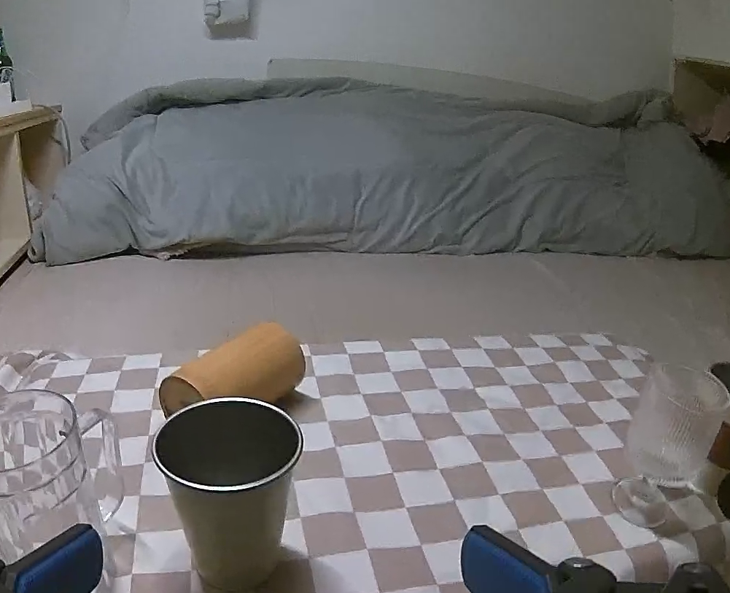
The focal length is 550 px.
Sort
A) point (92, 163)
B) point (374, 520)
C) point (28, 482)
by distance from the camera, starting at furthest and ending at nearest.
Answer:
1. point (92, 163)
2. point (374, 520)
3. point (28, 482)

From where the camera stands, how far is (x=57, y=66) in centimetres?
120.4

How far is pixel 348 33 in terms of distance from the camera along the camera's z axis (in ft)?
4.57

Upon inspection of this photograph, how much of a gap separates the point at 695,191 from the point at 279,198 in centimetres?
121.4

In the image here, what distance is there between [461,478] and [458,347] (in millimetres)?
225

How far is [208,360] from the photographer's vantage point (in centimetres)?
43.2

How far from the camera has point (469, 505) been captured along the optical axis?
15.43 inches

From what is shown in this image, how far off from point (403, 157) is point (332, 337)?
23.13 inches

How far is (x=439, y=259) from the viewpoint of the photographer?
3.859 feet

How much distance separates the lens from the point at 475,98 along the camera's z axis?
1474 millimetres

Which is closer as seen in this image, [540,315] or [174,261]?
[540,315]

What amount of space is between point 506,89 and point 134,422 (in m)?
1.46

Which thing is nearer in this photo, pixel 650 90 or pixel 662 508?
pixel 662 508

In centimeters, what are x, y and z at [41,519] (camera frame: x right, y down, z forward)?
(-16.5, 11.0, 22.6)

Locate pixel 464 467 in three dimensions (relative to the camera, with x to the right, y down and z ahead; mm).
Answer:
(85, 139, 434)

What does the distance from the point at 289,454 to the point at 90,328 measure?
0.58 m

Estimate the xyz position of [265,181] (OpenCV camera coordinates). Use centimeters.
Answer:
(-20.0, -24.1, 110.5)

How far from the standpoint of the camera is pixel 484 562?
0.12 metres

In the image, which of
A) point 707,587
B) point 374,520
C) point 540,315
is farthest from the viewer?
point 540,315

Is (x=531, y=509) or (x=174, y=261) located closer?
(x=531, y=509)

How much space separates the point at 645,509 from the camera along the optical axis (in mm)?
396

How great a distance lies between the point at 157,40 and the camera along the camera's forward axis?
1.26m

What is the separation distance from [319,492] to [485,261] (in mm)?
883
